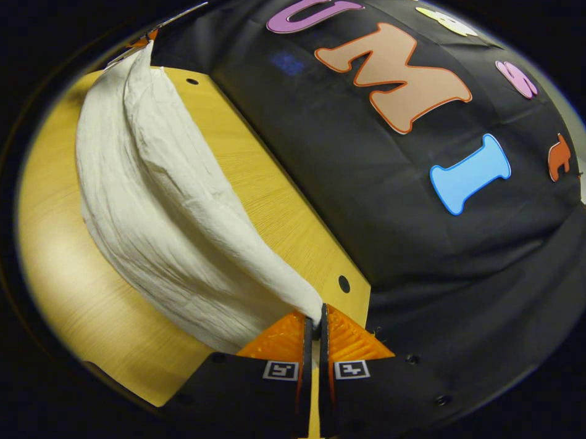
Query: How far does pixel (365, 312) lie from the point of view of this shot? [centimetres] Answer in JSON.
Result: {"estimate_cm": 52.2}
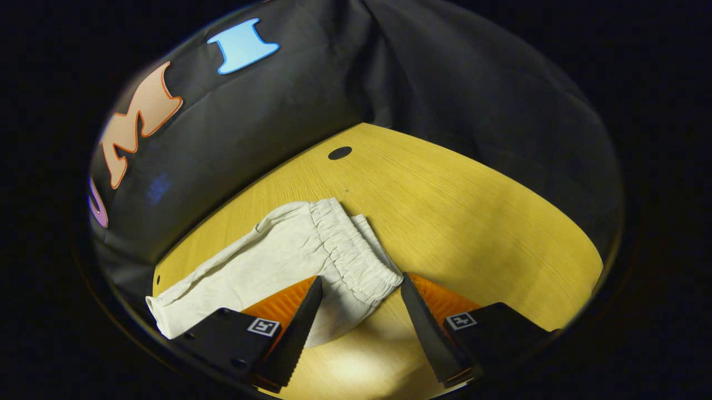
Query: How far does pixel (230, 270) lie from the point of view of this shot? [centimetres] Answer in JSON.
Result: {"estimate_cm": 19.6}
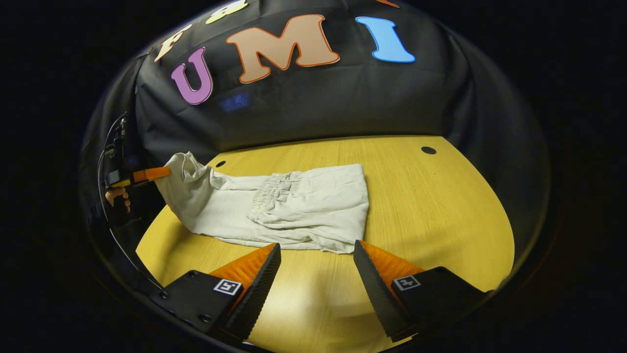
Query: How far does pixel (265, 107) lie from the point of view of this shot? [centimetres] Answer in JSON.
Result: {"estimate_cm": 53.4}
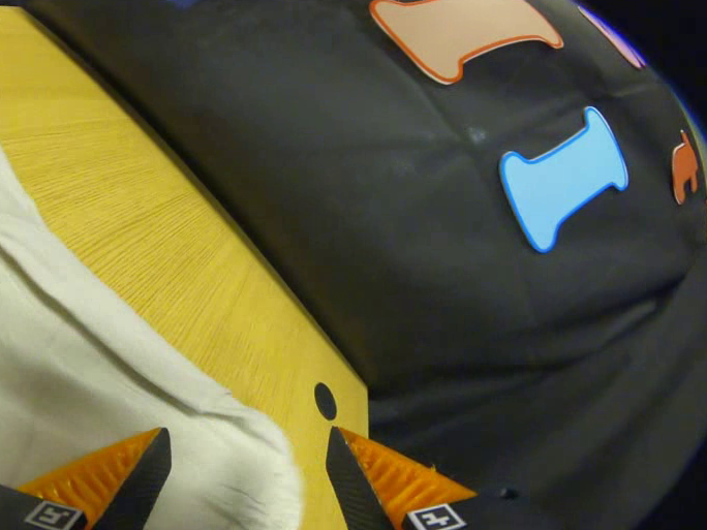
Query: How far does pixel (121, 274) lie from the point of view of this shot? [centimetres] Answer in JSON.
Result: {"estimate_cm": 20.3}
